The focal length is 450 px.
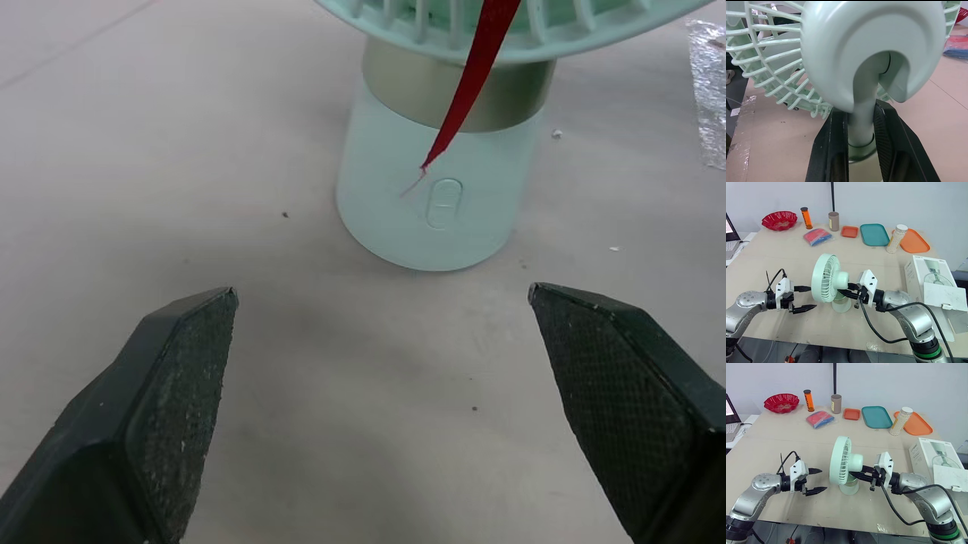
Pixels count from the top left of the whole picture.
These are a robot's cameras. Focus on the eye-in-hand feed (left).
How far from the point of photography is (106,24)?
0.914 feet

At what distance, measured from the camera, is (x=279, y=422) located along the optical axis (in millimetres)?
131

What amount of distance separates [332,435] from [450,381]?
1.70 inches

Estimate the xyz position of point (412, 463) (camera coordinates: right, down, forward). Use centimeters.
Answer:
(1.4, 5.7, 13.1)

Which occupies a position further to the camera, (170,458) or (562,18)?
(562,18)

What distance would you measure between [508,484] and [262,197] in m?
0.145

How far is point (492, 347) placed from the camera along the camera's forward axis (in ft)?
0.518

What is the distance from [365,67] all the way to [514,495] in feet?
0.460

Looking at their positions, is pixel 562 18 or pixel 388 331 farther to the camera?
pixel 388 331

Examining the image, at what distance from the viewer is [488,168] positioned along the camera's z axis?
150 mm

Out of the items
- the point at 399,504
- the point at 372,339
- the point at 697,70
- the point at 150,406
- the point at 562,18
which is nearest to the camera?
the point at 150,406

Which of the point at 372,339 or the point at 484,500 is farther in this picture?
the point at 372,339

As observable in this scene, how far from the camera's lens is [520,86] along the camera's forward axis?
0.132 metres

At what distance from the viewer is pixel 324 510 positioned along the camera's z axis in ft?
0.391

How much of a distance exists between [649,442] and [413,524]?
0.253 feet

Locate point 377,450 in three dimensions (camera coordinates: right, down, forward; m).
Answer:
(0.004, 0.053, 0.132)

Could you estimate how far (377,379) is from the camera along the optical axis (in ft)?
0.481

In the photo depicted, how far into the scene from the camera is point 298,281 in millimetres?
170

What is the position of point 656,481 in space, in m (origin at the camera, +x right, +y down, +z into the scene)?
(0.042, 0.030, 0.063)

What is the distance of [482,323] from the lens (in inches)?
6.49

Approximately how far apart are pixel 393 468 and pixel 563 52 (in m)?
0.114

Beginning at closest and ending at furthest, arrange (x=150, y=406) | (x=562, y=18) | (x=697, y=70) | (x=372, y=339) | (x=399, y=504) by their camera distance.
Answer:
1. (x=150, y=406)
2. (x=562, y=18)
3. (x=399, y=504)
4. (x=372, y=339)
5. (x=697, y=70)
